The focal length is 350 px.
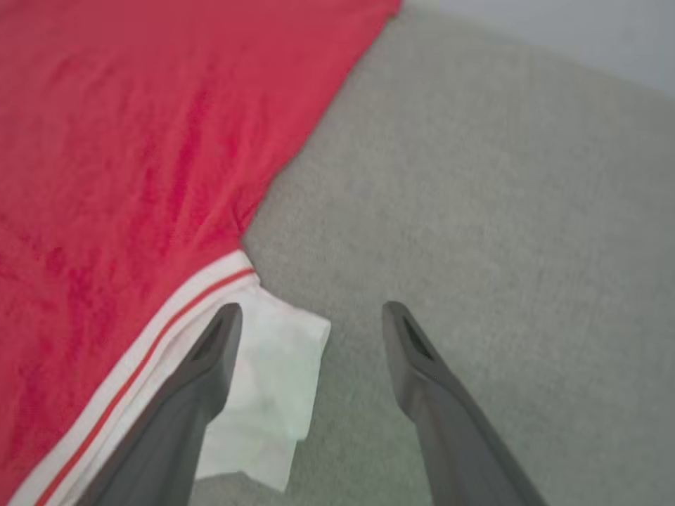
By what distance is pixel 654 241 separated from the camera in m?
0.212

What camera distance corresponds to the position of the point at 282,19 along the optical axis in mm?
246

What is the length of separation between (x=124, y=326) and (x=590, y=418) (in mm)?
226

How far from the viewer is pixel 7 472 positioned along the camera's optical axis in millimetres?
134

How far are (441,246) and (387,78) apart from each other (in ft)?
0.414

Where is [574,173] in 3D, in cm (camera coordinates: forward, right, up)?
(22.4, 14.4, 4.8)

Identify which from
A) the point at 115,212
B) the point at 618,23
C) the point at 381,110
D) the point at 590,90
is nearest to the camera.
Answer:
the point at 115,212

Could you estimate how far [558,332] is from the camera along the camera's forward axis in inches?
7.25

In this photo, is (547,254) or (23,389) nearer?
(23,389)

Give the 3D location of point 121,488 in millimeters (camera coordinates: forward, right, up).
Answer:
(52, -35, -38)

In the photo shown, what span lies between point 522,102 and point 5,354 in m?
0.336

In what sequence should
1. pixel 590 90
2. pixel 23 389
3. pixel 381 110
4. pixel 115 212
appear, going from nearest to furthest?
pixel 23 389 < pixel 115 212 < pixel 381 110 < pixel 590 90

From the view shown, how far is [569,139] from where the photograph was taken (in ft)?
0.773

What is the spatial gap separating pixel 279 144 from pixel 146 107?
0.091 meters

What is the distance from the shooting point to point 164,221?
0.593ft

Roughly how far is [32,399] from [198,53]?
0.225 m

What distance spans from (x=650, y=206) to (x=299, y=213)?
21.1cm

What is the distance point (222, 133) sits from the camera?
0.668 ft

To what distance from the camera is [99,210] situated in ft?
0.592

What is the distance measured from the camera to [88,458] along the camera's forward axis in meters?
0.140

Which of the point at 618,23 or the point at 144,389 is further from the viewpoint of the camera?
the point at 618,23

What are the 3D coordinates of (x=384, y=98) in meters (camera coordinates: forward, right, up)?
(0.231, 0.031, 0.101)

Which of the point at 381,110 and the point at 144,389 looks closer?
the point at 144,389
